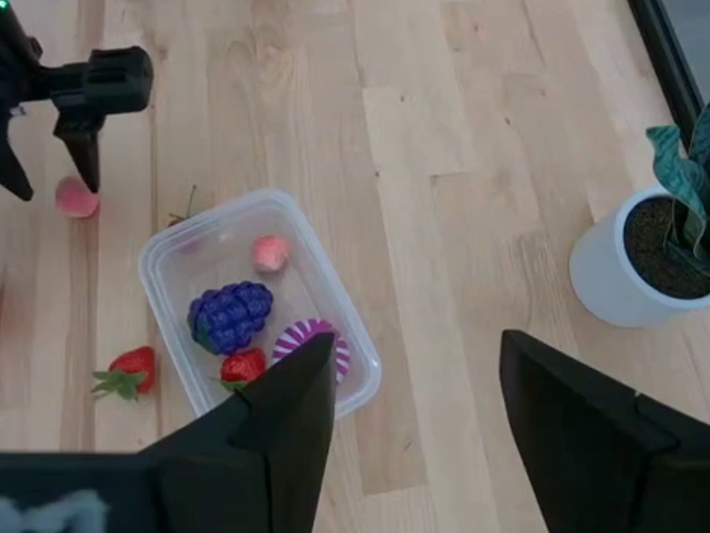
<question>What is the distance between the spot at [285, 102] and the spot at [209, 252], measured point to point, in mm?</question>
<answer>About 157 millimeters.</answer>
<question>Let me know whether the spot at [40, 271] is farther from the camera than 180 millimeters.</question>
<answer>yes</answer>
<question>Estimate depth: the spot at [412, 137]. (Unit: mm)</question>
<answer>Somewhere near 446 millimeters.</answer>
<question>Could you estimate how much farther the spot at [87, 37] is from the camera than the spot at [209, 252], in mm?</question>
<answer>The spot at [87, 37] is farther by 61 millimeters.</answer>
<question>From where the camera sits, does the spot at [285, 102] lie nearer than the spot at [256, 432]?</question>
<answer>no</answer>
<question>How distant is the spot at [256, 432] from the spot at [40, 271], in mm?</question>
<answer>Estimated: 405 millimeters.</answer>
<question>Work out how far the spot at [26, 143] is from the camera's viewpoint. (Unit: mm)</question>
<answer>Estimated at 427 millimeters.</answer>
